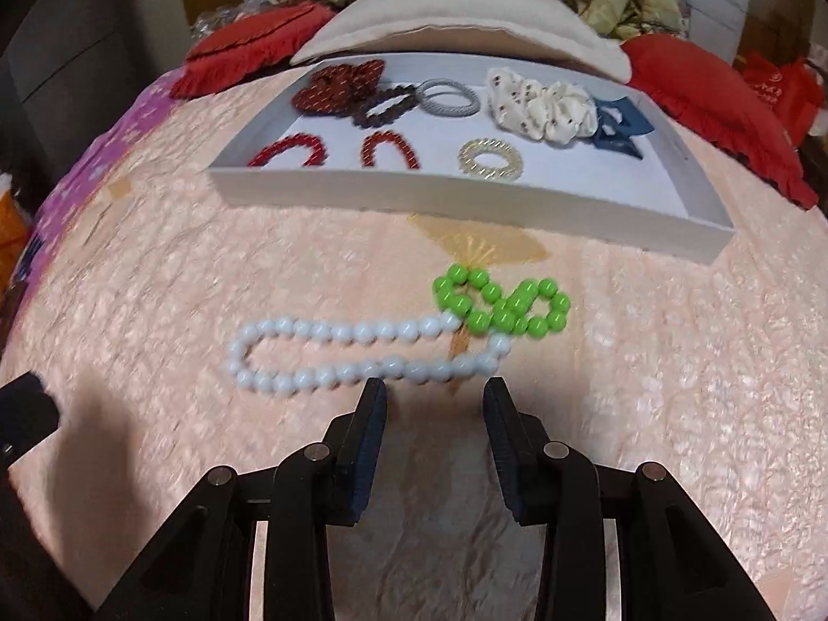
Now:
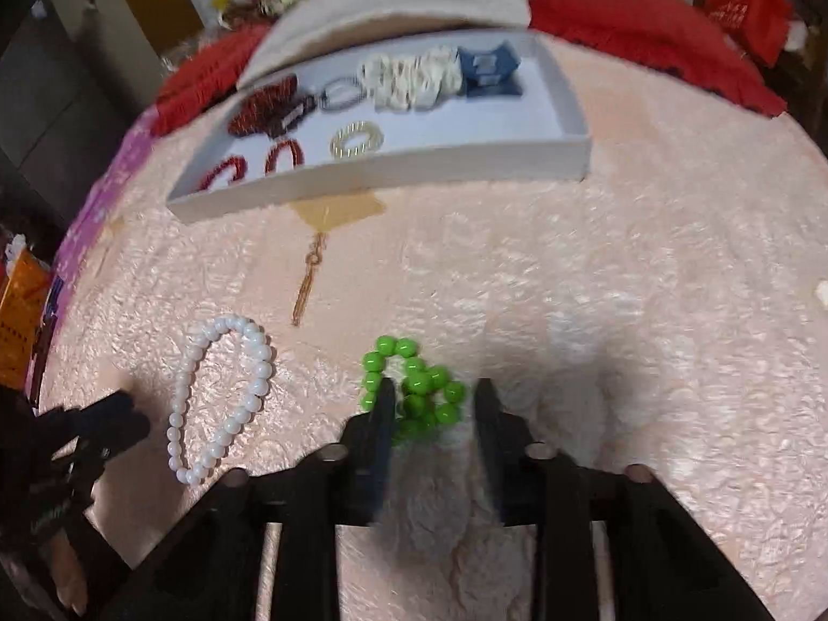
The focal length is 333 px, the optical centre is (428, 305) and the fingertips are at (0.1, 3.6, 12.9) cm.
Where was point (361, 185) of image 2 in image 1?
[511, 218]
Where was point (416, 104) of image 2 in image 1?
[551, 138]
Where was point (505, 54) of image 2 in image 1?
[635, 112]
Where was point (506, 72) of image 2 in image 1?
[636, 132]
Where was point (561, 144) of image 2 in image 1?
[712, 231]
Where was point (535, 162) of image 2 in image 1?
[684, 241]
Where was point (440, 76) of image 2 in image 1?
[582, 116]
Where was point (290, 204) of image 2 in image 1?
[408, 217]
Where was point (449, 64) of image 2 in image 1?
[587, 106]
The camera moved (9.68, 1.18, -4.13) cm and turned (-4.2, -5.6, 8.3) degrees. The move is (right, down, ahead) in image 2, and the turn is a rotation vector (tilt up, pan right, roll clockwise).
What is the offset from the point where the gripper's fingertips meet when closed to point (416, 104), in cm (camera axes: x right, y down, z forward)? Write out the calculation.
In image 1: (551, 138)
Lens distortion: too large to triangulate
Depth ~ 22.5 cm
Right of the camera ~ -0.9 cm
Down from the camera ~ -15.6 cm
Offset = (right, down, depth) - fingertips = (-0.9, -15.6, 22.5) - (0.1, 3.6, 12.9) = (-1.0, -19.2, 9.6) cm
Would the fingertips close on that exact spot? no
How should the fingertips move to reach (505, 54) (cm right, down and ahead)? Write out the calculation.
In image 1: (635, 112)
Lens distortion: too large to triangulate
Depth ~ 21.2 cm
Right of the camera ~ 6.4 cm
Down from the camera ~ -20.8 cm
Offset = (right, down, depth) - fingertips = (6.4, -20.8, 21.2) - (0.1, 3.6, 12.9) = (6.3, -24.4, 8.3) cm
Would the fingertips close on that exact spot? no
